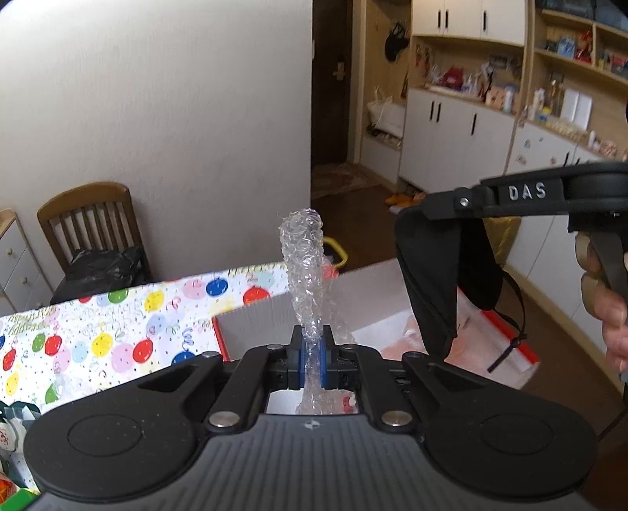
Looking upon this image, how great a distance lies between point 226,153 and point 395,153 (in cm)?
172.7

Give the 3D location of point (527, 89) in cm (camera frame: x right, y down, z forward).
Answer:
(118.2, -94.3, 107.4)

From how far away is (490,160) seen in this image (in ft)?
4.75

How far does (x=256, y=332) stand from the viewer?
305 millimetres

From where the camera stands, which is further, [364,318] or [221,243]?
[221,243]

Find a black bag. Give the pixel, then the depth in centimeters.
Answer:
(106, 267), 82.0 centimeters

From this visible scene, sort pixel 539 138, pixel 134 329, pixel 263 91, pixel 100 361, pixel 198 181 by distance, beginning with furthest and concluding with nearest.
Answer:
pixel 539 138, pixel 198 181, pixel 263 91, pixel 134 329, pixel 100 361

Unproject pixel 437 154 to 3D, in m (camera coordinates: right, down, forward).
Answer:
(0.884, -0.756, 1.840)

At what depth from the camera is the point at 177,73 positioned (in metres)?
0.74

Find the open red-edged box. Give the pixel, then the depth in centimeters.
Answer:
(251,322), 29.5 centimeters

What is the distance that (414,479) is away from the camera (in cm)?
4.0

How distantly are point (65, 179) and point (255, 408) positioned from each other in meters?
1.14

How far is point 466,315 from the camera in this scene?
0.30 metres

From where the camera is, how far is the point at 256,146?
1015mm

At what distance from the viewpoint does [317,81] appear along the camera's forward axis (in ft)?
7.59

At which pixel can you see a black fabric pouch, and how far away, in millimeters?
(436, 275), 186 millimeters

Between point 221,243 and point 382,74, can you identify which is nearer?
point 221,243

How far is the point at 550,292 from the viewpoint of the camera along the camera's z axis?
1264 mm

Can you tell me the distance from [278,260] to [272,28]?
0.98 metres

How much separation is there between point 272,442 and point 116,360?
390 millimetres
